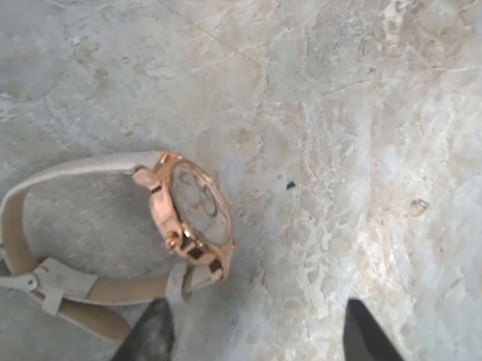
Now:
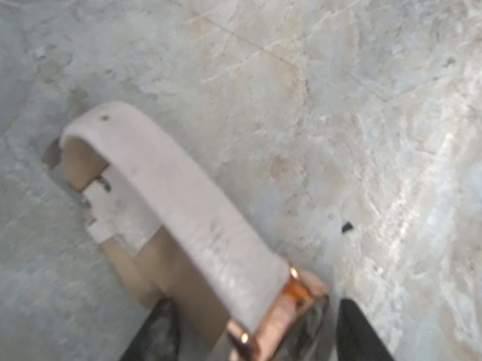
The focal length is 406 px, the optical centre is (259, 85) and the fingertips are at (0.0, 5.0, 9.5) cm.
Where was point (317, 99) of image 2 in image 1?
[274, 90]
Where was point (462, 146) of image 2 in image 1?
[378, 132]
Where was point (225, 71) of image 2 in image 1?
[208, 64]
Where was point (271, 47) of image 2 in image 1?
[243, 50]
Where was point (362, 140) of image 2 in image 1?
[305, 122]
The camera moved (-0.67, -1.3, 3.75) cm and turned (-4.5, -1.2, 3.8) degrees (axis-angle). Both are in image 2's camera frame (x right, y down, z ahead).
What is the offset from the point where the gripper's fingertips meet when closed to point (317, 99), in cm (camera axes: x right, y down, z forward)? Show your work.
Same point in image 1: (274, 90)
Lens distortion: small
With the camera's turn undone = (274, 90) rotated by (4.5, 1.2, -3.8) degrees = (282, 57)
Parallax in y = 57 − 99 = -42 px
Pixels from centre = 57 − 85 = -28 px
Depth = (focal length × move down − pixels from centre × move ahead) ÷ parallax = (406 × (-1.3) − (-28) × 3.75) ÷ (-42) = (-527.8 − (-105)) ÷ (-42) = -422.8 ÷ (-42) = 10.1 cm
Right of the camera = (x − centre x) × depth ÷ focal length = (317 − 259) × 10.1 ÷ 406 = 1.4 cm
Down from the camera = (y − centre y) × depth ÷ focal length = (99 − 85) × 10.1 ÷ 406 = 0.3 cm
From the fingertips = (right, down, depth) − fingertips = (1.4, 0.3, 10.1) − (0.0, 5.0, 9.5) = (1.4, -4.7, 0.6) cm
Between the fingers? no
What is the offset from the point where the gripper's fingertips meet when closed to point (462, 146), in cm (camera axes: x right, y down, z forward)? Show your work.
Same point in image 1: (378, 132)
Lens distortion: small
With the camera's turn undone = (378, 132) rotated by (4.5, 1.2, -3.8) degrees = (388, 92)
Parallax in x = 388 − 462 = -74 px
Pixels from centre = 388 − 259 = 129 px
Depth = (focal length × move right − pixels from centre × move ahead) ÷ parallax = (406 × (-0.67) − 129 × 3.75) ÷ (-74) = (-272.02 − 483.75) ÷ (-74) = -755.77 ÷ (-74) = 10.2 cm
Right of the camera = (x − centre x) × depth ÷ focal length = (462 − 259) × 10.2 ÷ 406 = 5.1 cm
Down from the camera = (y − centre y) × depth ÷ focal length = (146 − 85) × 10.2 ÷ 406 = 1.5 cm
From the fingertips = (right, down, depth) − fingertips = (5.1, 1.5, 10.2) − (0.0, 5.0, 9.5) = (5.1, -3.5, 0.7) cm
Between the fingers? no
